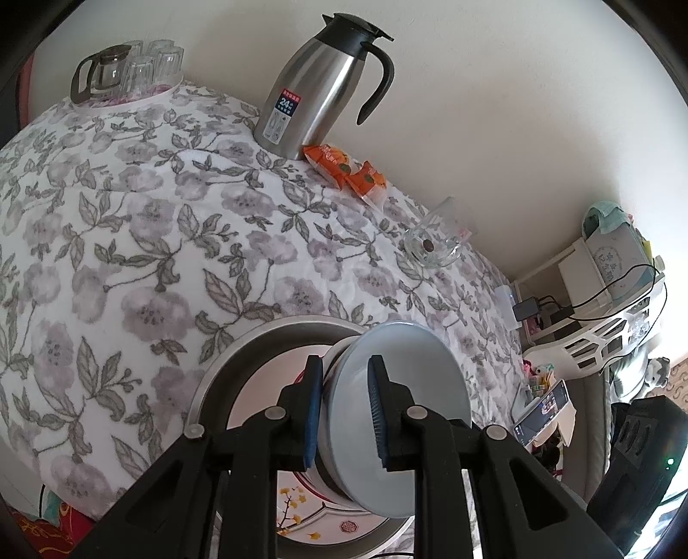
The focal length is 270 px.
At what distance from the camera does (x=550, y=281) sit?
665 mm

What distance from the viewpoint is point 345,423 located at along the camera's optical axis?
0.130 m

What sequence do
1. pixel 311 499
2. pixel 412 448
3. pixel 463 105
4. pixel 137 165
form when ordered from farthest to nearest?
pixel 463 105, pixel 137 165, pixel 311 499, pixel 412 448

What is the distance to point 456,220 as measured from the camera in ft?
1.243

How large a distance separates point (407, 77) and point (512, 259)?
0.579m

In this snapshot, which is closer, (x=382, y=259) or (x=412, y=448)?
(x=412, y=448)

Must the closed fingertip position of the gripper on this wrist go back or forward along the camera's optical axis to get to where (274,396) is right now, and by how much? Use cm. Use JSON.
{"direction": "forward", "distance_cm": 5.6}

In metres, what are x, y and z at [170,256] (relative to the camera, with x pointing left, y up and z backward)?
(0.186, 0.042, -0.239)

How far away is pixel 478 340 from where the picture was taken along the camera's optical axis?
1.508ft

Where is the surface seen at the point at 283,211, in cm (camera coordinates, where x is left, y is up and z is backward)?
(8.2, 11.7, -34.7)

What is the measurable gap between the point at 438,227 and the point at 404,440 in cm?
38.8

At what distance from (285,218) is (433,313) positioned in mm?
274

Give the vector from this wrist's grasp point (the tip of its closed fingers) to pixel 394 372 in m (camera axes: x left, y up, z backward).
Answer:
(-0.031, -0.012, -0.024)

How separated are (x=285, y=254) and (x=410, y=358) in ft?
0.719

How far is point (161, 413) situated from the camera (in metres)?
0.176

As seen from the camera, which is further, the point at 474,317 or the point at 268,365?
the point at 474,317

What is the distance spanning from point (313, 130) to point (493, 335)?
0.533m

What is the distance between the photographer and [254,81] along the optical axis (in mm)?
403

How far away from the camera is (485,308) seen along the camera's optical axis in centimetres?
52.9

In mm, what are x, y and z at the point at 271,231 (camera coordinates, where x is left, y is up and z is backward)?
(91, 82, -324)

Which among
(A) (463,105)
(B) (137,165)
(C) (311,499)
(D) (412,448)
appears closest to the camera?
(D) (412,448)

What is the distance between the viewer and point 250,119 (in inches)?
16.15

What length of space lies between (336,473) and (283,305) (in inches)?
8.58

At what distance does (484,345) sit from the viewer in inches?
18.26

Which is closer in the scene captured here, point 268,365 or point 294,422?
point 294,422

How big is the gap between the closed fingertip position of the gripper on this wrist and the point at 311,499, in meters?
0.149

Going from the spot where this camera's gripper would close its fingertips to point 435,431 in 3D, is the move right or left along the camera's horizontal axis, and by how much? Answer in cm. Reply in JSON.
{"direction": "right", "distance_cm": 2.7}
